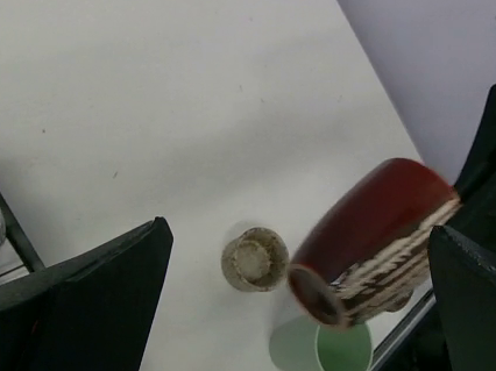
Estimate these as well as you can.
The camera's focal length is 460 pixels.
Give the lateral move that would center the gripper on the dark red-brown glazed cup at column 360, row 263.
Something like 2.6 cm to the right.
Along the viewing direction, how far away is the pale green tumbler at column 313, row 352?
44.1 cm, roughly.
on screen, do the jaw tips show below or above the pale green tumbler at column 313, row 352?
The jaw tips appear above the pale green tumbler at column 313, row 352 in the picture.
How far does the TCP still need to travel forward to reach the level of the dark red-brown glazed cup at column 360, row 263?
About 2.3 cm along the axis.
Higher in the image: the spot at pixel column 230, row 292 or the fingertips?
The fingertips are higher in the image.
